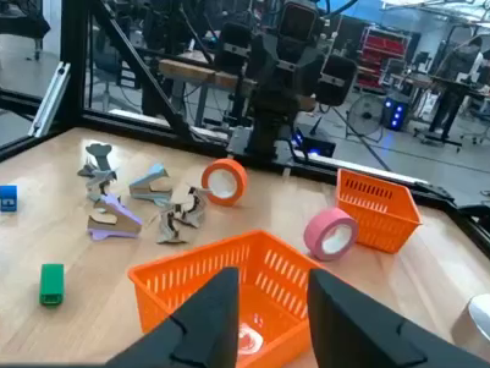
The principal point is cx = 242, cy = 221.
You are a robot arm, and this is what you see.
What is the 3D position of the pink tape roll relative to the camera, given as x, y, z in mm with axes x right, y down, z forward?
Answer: (106, 9, 448)
